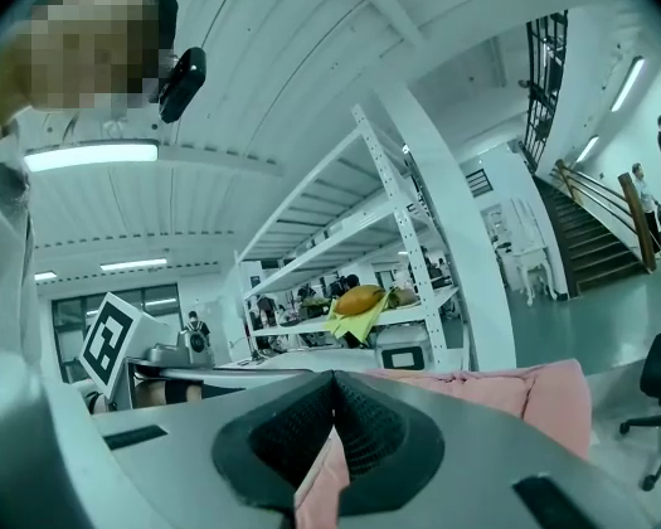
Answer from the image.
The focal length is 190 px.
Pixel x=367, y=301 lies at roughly 0.801 metres from the camera.
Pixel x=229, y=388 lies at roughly 0.095 metres from the camera.
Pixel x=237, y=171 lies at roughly 1.857 metres from the camera.
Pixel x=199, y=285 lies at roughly 4.181 metres from the camera.
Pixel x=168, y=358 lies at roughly 0.109 metres from the camera.
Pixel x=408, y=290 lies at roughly 0.805 metres from the camera.
